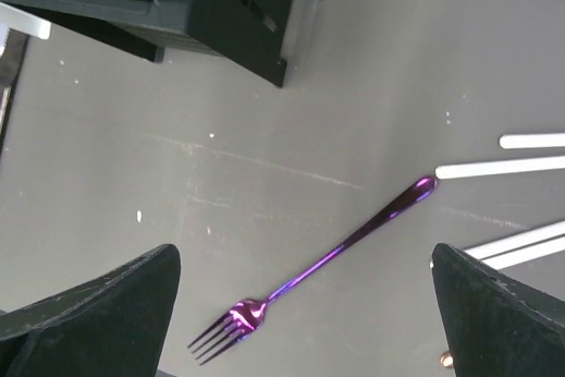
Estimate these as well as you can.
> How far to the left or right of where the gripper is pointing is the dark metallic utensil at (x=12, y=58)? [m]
left: 0.25 m
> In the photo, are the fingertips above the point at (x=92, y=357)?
yes
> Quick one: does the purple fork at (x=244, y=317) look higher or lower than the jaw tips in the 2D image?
lower
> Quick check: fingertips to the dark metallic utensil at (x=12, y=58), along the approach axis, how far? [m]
0.24 m
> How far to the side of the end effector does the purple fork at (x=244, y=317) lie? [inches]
left: 2 in
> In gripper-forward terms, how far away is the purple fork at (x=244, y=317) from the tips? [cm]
5 cm
